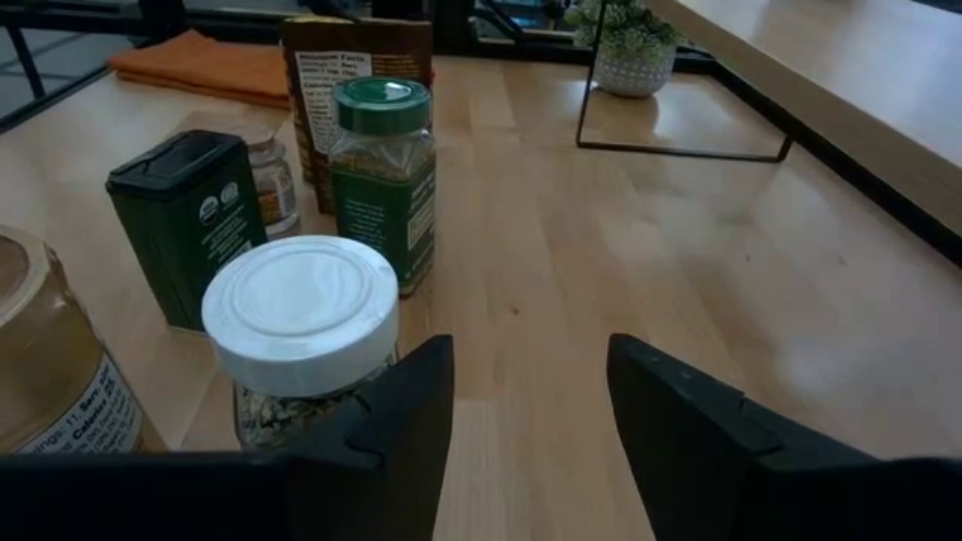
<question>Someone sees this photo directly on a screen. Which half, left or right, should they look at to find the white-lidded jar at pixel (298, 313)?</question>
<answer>left</answer>
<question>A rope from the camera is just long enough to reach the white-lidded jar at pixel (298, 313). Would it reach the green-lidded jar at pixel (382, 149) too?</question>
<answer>no</answer>
